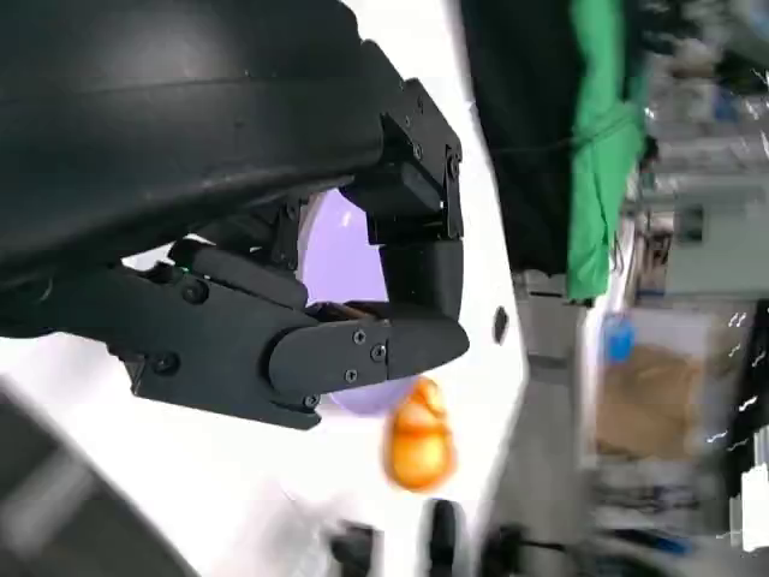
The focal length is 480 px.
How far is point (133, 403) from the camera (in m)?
0.223
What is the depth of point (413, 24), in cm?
44.0
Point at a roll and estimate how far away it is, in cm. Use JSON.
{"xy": [418, 440], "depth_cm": 42.8}
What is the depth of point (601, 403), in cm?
130.7
